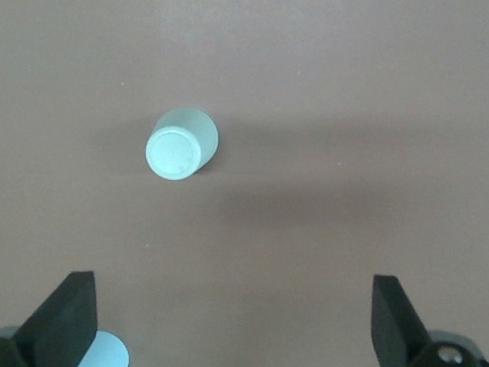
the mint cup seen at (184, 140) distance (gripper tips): 12.6 inches
